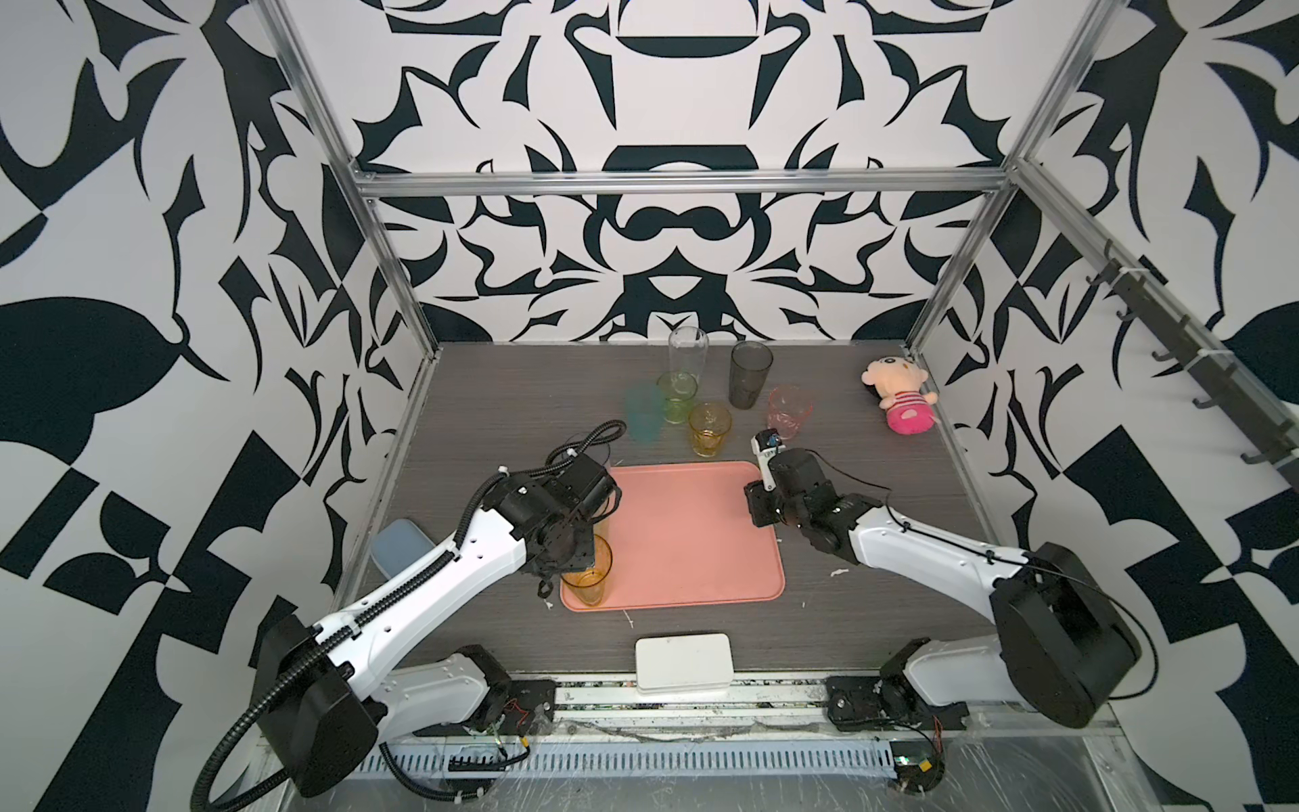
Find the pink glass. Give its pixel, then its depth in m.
(787, 413), 1.106 m
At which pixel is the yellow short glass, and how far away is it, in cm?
(707, 423), 103.4 cm
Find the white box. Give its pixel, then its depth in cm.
(672, 662), 75.2 cm
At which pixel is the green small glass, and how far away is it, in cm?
(677, 390), 113.1 cm
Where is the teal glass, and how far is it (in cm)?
(646, 421), 107.5 cm
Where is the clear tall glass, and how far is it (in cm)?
(687, 346), 110.4 cm
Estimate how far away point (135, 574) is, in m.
0.553
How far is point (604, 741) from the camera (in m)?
0.728
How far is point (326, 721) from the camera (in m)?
0.385
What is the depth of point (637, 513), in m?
0.953
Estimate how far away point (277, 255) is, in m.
0.781
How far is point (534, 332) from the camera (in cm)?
126.7
